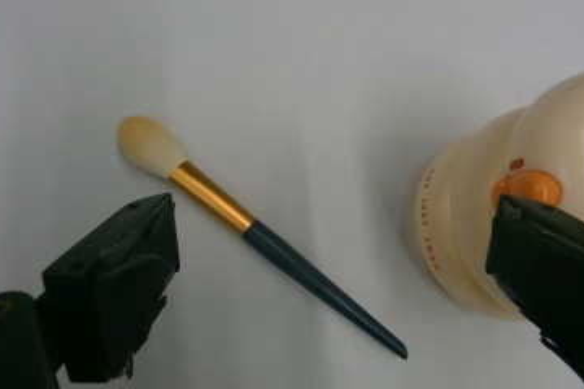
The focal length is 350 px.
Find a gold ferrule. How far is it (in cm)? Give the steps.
Location: (190, 179)
Opposite edges: (177, 168), (246, 227)
Size in pixels = sqrt((246 - 177)**2 + (227 - 168)**2) = 91 px
Physical size ~ 4.4 cm
Distance from the camera = focal length * physical size / size in pixels = 350 * 4.4 / 91 = 16.9 cm
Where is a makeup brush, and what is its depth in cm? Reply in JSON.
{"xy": [148, 145], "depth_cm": 17.0}
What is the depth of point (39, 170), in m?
0.171
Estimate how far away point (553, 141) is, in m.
0.116
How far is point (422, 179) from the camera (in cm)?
19.3
